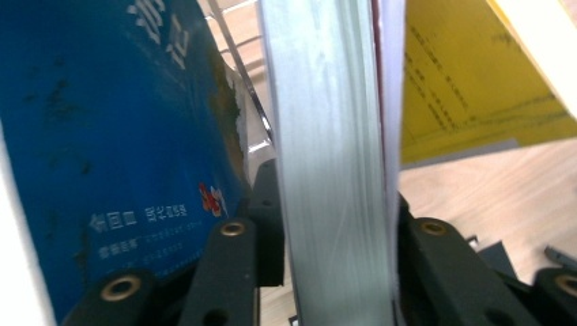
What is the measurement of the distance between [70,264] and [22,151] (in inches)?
1.02

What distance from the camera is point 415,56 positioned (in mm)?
120

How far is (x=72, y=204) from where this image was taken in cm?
7.3

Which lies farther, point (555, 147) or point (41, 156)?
point (555, 147)

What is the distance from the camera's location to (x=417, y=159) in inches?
6.26

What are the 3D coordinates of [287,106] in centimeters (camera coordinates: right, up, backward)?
(0.0, 1.2, -6.2)

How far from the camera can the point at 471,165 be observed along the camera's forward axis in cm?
31.2

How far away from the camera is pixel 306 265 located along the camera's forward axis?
0.068 metres

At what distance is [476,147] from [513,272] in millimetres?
277

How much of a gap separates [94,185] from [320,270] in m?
0.065

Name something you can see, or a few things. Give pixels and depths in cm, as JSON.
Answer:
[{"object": "blue book", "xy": [116, 136], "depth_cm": 9.4}, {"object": "yellow book", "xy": [470, 82], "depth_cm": 10.4}]

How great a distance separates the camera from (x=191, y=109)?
0.164m

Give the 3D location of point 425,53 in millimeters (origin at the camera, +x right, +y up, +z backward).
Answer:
(53, 43, -115)

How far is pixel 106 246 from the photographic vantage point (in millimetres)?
81

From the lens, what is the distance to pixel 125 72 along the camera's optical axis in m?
0.105

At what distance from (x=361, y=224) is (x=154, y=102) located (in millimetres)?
100

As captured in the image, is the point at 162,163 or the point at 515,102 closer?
the point at 515,102

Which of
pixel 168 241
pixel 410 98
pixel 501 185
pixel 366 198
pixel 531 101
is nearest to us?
pixel 366 198
